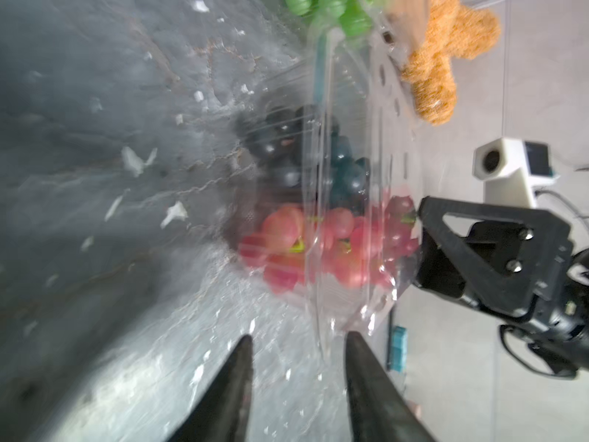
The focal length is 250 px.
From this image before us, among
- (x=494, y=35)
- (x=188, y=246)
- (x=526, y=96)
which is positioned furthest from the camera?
(x=526, y=96)

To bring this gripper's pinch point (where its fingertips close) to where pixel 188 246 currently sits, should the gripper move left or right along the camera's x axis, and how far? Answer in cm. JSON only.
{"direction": "left", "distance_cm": 4.9}

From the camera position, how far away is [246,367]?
0.08m

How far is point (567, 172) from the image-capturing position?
1.393 feet

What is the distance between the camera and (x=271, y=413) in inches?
6.59

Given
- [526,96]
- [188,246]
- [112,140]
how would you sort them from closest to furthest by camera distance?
[112,140]
[188,246]
[526,96]

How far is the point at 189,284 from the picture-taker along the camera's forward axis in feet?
0.37

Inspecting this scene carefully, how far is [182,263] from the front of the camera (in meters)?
0.11

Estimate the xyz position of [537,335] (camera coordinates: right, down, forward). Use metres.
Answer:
(0.192, 0.085, 0.194)

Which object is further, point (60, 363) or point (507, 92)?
point (507, 92)

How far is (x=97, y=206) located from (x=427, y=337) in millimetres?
669

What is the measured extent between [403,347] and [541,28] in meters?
0.60

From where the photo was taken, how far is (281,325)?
0.17 m

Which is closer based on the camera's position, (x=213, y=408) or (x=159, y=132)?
(x=213, y=408)

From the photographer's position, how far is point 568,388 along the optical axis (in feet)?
1.47

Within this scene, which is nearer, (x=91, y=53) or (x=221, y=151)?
(x=91, y=53)

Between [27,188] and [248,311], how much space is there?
0.347 ft

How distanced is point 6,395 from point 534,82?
691mm

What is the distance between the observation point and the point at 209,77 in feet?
0.38

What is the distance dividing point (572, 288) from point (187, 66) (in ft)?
0.95

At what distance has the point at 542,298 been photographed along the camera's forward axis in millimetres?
156

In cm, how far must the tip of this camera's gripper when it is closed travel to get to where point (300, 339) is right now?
10.6

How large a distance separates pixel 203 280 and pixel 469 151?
1.904ft

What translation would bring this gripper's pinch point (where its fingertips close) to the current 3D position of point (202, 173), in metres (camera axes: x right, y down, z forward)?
(-0.045, -0.068, 0.018)

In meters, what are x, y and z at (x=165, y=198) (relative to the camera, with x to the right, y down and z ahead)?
(-0.052, -0.009, 0.101)

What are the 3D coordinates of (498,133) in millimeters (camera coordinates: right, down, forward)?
(401, -162, 470)

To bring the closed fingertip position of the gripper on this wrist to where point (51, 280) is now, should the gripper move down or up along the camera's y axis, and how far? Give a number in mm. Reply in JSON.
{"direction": "up", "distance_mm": 31}
